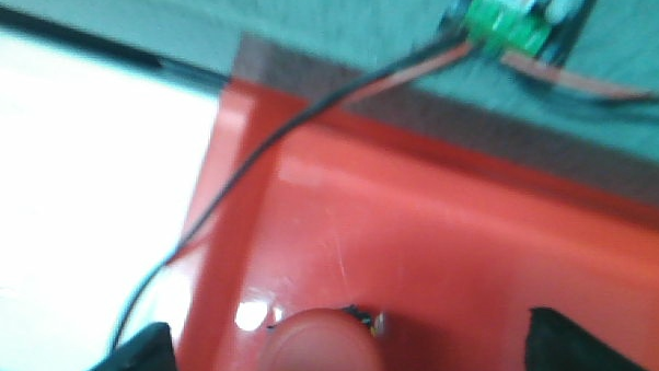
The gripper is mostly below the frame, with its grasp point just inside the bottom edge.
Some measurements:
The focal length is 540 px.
The distance from the camera to the red tray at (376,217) is 24 centimetres.
